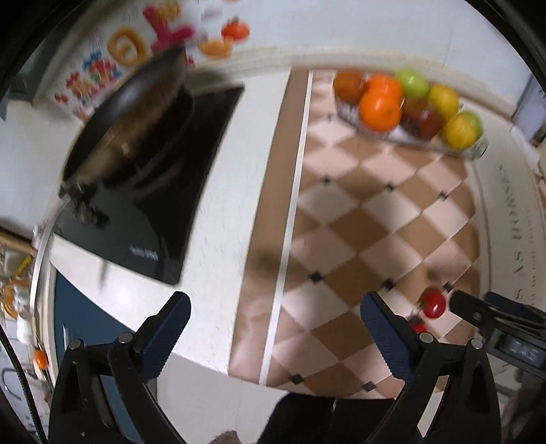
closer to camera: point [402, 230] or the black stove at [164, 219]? point [402, 230]
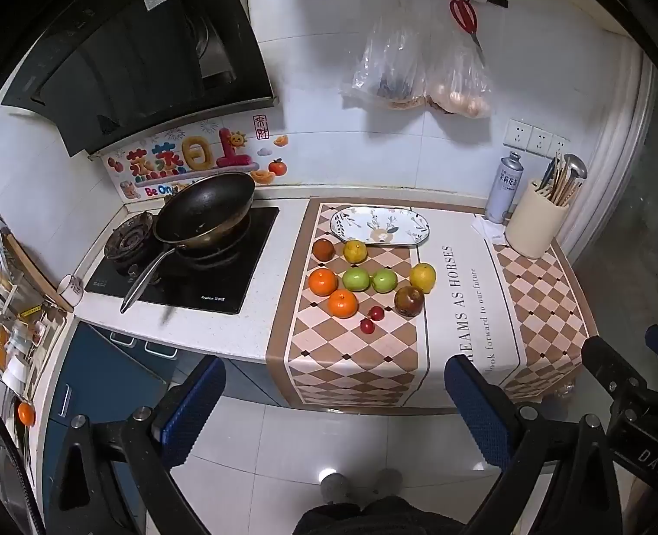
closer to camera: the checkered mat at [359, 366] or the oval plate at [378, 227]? checkered mat
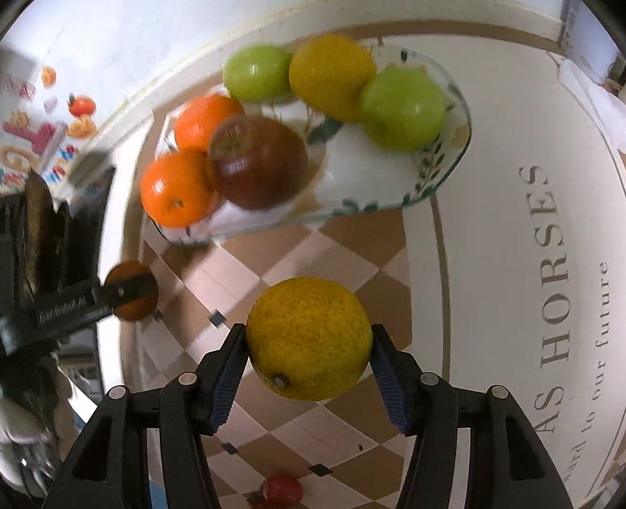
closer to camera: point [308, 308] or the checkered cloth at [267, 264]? point [308, 308]
